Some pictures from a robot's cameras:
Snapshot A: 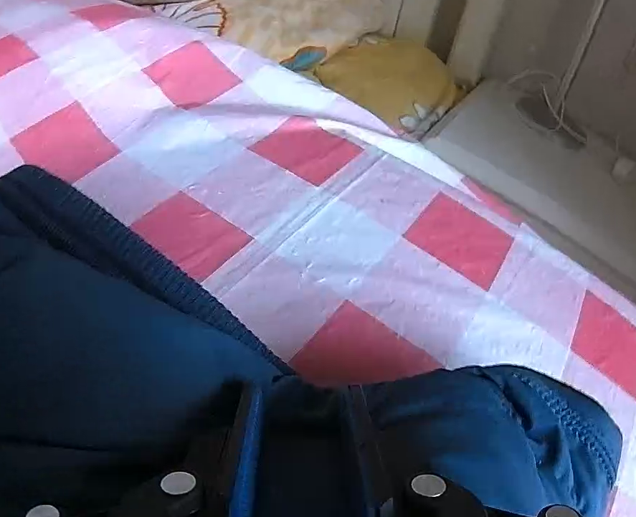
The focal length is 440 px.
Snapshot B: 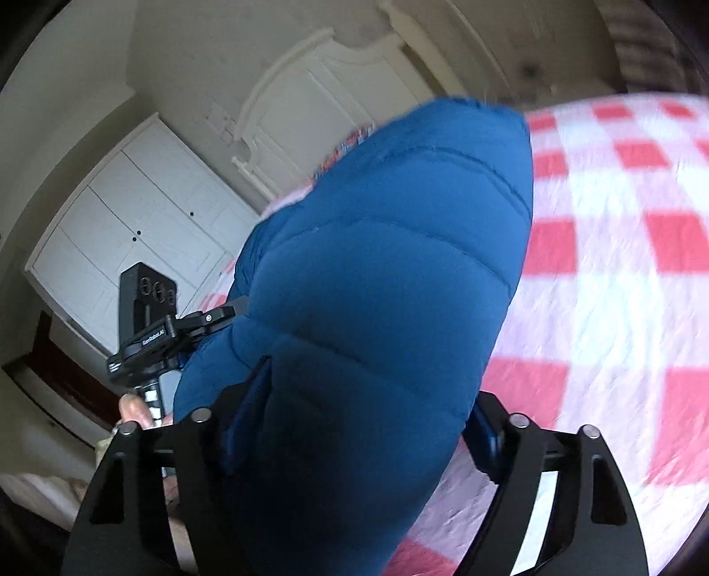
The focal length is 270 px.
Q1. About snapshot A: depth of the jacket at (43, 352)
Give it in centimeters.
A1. Estimated at 11.3 centimetres.

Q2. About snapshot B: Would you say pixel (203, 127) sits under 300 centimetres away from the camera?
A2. yes

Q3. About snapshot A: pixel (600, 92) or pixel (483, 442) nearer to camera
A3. Pixel (483, 442), it seems.

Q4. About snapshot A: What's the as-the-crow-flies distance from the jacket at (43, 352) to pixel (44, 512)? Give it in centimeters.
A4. Straight line: 6.6 centimetres.

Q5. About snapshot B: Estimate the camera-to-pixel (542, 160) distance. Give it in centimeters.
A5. I'd estimate 21.0 centimetres.

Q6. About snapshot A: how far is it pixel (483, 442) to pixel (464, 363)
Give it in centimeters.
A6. It comes to 8.8 centimetres.

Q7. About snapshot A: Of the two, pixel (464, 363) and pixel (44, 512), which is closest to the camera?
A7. Pixel (44, 512), I think.

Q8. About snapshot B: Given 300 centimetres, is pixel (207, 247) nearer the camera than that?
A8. yes

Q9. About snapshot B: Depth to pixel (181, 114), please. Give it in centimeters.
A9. Somewhere near 142.0 centimetres.

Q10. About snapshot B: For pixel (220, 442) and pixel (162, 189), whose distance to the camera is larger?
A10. Pixel (162, 189), it's more distant.

